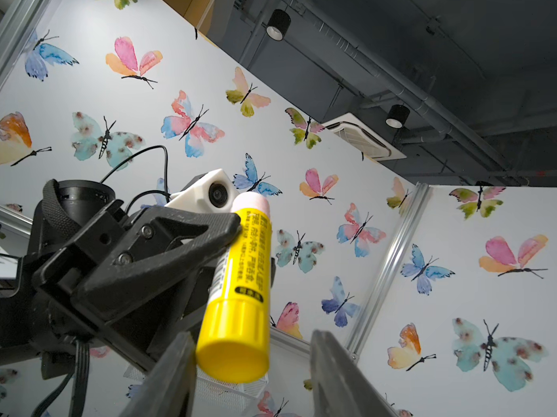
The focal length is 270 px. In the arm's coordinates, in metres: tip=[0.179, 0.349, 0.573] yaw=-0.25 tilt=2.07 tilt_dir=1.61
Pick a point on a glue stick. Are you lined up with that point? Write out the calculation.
Glue stick: pixel (233, 339)
Spot straight below the gripper: (249, 350)
Gap right in the picture ~ -0.009 m
Gap up in the picture ~ -0.019 m (as if seen from straight overhead; perspective puts the point's pixel above the landing spot)
Picture right, in the arm's axes = (cos(yaw), sin(yaw)) = (cos(-0.25), sin(-0.25)) = (0.969, -0.247)
Picture up, in the arm's axes = (-sin(yaw), cos(yaw)) = (0.247, 0.969)
Move = gap right * picture right + gap up * picture up = -0.009 * (0.969, -0.247) + (-0.019) * (0.247, 0.969) = (-0.013, -0.016) m
Target = tip + move = (0.179, 0.349) + (-0.013, -0.016) = (0.166, 0.333) m
Length of the move = sqrt((-0.013)**2 + (-0.016)**2) = 0.021 m
Lined up (within 0.02 m)? 0.021 >= 0.02, so no
